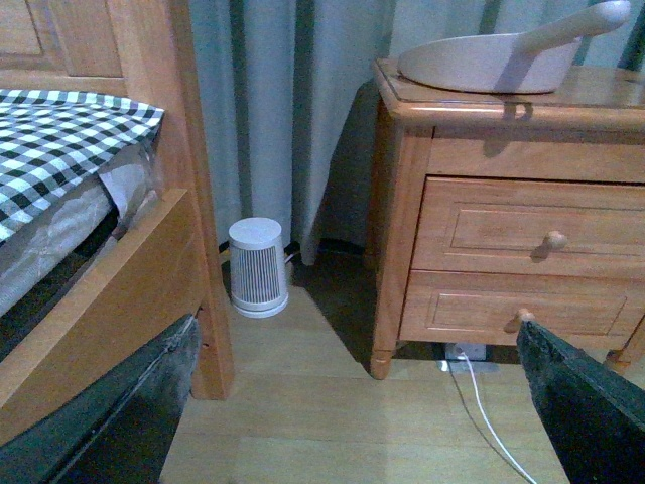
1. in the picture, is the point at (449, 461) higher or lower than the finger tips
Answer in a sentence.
The point at (449, 461) is lower in the picture.
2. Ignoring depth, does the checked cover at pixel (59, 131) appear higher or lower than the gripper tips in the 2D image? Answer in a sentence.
The checked cover at pixel (59, 131) is higher in the 2D image.
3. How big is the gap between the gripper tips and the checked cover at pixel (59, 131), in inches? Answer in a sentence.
The gap between the jaw tips and the checked cover at pixel (59, 131) is about 13.8 inches.
